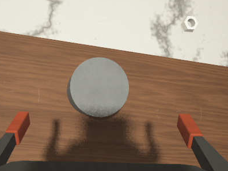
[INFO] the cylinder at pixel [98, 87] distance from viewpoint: 220 millimetres
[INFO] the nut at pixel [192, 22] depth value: 303 millimetres
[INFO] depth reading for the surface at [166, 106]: 287 millimetres
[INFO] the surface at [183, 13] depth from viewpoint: 306 millimetres
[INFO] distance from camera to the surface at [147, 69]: 285 millimetres
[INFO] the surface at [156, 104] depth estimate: 284 millimetres
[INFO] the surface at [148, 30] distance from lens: 291 millimetres
